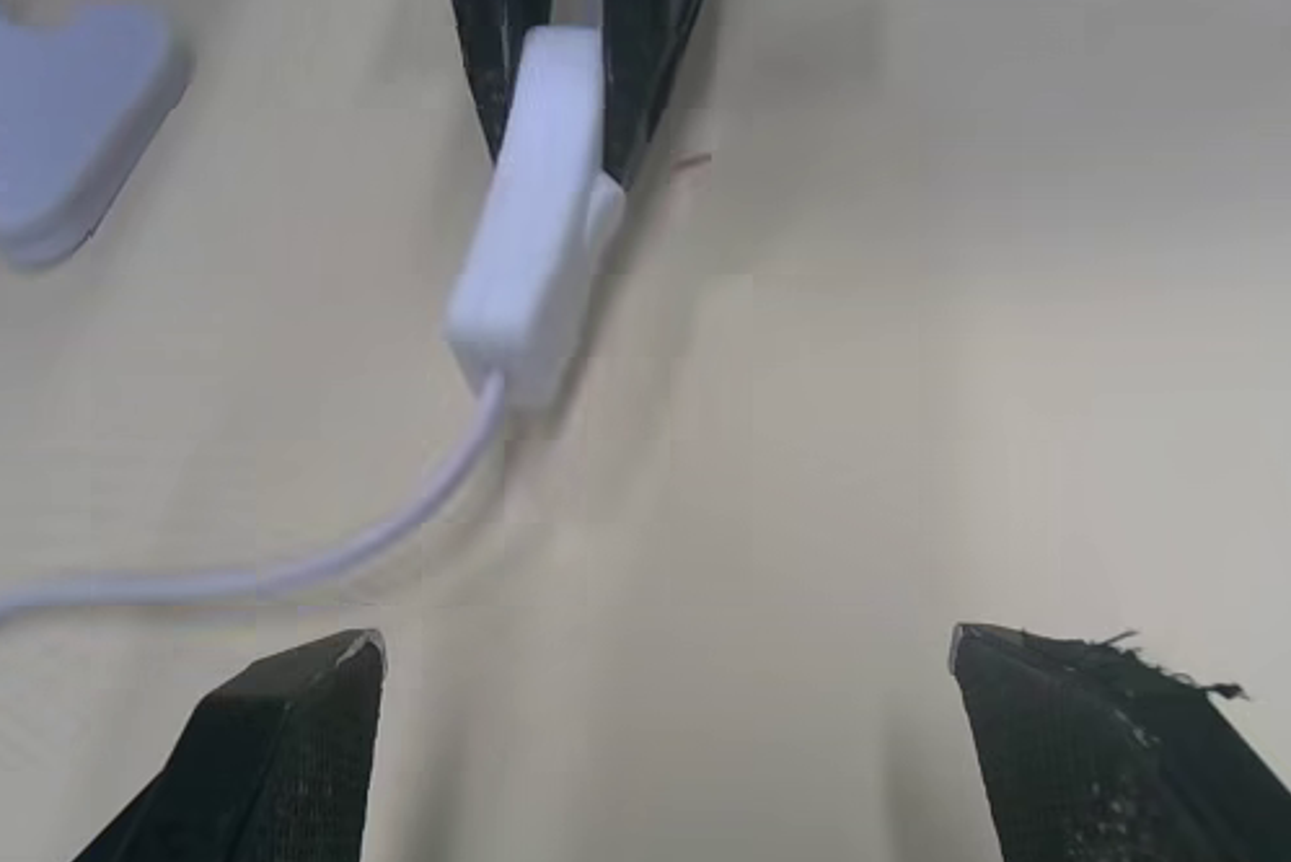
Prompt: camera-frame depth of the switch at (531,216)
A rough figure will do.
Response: About 15 centimetres.

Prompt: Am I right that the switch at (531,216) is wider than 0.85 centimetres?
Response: Yes.

